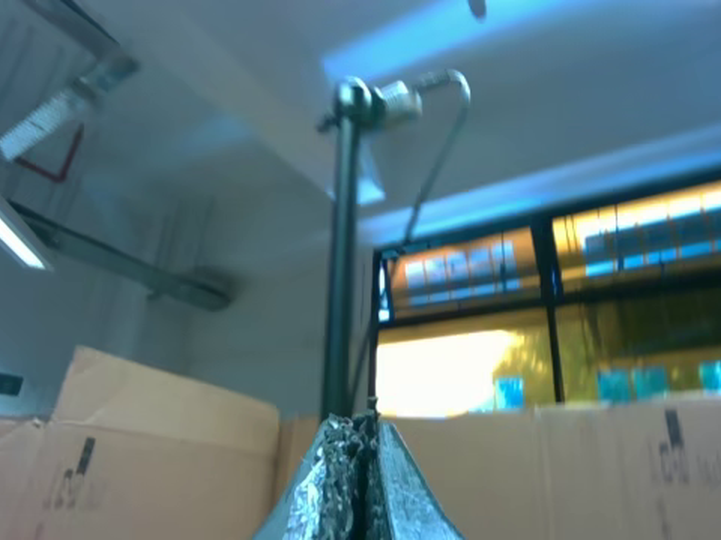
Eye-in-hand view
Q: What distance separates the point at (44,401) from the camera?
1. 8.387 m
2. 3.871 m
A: 2
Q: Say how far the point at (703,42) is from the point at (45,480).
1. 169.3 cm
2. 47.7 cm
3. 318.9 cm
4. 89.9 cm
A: 3
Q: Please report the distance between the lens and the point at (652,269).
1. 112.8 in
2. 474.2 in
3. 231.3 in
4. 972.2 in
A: 1
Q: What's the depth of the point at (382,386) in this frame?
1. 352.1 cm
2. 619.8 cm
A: 1
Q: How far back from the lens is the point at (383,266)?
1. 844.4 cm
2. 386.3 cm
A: 2
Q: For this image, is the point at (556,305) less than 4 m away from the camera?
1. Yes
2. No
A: 1
